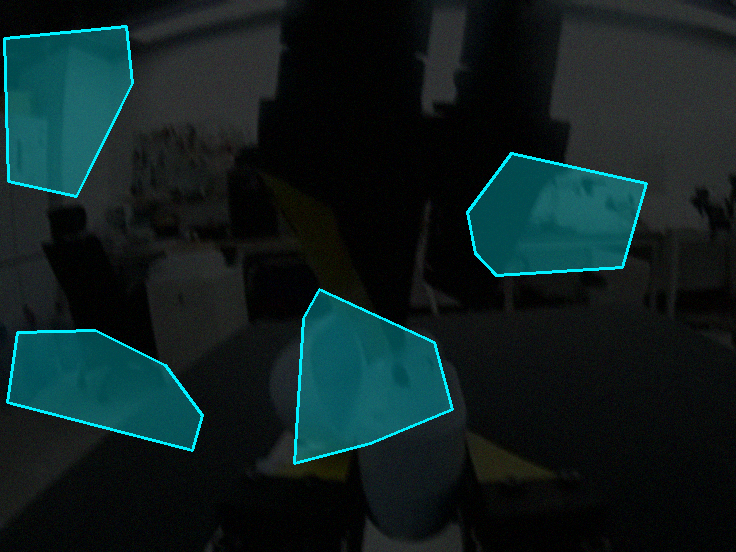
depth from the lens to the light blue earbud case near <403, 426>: 0.09 m
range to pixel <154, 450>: 0.32 m
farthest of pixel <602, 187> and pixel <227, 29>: pixel <227, 29>
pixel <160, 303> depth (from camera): 2.15 m
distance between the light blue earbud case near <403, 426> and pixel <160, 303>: 2.35 m
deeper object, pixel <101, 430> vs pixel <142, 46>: pixel <142, 46>
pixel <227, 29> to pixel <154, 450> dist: 3.64 m
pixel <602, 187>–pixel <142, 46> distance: 4.00 m
